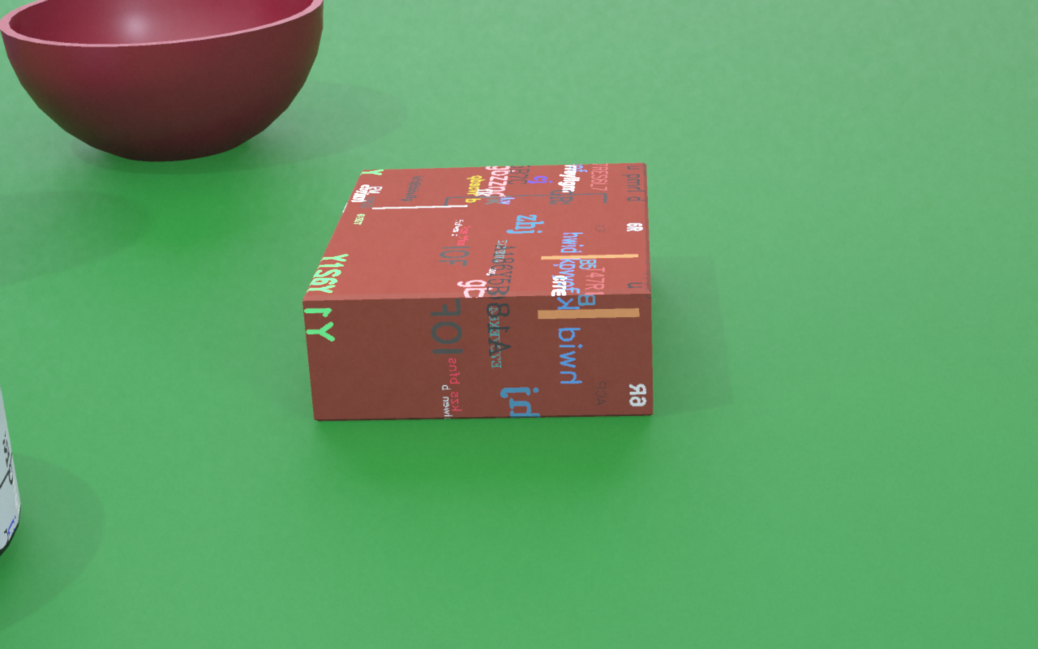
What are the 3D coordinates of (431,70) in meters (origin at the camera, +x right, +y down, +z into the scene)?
(-0.032, -0.093, 0.645)

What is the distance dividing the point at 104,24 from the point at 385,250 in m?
0.253

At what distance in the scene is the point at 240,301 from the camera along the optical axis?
437mm

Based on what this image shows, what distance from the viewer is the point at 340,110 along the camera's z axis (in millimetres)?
599

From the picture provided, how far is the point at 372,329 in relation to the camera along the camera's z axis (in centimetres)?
36.1

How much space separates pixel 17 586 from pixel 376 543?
64 millimetres

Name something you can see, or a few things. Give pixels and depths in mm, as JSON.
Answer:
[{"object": "box", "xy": [485, 296], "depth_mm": 357}]

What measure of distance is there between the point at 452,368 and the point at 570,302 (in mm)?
29

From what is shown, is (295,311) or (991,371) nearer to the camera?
(991,371)

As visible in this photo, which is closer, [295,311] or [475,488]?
[475,488]

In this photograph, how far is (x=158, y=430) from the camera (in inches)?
14.57

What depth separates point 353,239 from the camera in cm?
39.0

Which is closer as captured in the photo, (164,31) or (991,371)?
(991,371)

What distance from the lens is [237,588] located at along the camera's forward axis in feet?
1.012

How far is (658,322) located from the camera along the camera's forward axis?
1.353ft

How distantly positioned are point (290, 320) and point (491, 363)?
0.080m

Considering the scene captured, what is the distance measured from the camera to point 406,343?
362mm

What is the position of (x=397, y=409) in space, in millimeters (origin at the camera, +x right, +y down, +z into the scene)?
(-25, 18, 367)
